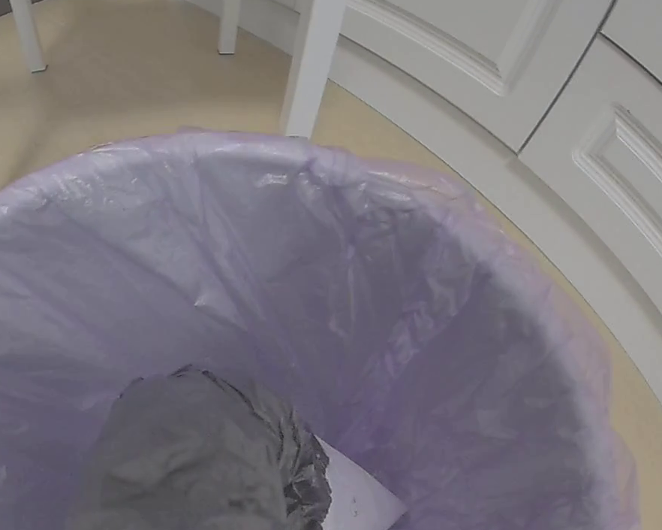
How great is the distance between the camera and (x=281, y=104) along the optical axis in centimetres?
57.4

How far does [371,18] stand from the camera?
0.531m

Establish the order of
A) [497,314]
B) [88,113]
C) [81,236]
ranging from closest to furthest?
[81,236], [497,314], [88,113]

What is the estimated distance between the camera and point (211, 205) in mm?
130

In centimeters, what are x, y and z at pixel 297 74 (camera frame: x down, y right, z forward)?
(-15.9, -1.9, 32.1)

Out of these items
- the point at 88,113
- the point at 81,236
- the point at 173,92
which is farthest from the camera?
the point at 173,92

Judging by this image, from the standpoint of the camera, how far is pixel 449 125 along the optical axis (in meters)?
0.560

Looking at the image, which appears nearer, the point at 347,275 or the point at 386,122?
the point at 347,275

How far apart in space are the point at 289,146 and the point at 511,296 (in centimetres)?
8.8

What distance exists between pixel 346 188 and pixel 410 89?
497mm

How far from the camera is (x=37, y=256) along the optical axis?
0.325 feet

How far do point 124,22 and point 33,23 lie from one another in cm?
23.6

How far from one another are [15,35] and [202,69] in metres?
0.440

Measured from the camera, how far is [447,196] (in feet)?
0.455

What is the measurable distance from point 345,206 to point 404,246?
0.95 inches

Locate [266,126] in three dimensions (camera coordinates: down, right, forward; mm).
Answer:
(-193, -80, 538)

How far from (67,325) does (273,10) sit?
0.699 m

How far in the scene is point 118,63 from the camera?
55.6cm

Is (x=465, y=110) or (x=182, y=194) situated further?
(x=465, y=110)

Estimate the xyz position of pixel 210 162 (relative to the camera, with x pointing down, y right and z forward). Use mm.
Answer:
(-36, -39, 128)

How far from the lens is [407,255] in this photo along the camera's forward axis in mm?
141

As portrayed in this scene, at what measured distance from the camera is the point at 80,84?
504mm

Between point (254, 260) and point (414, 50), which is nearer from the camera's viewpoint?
point (254, 260)
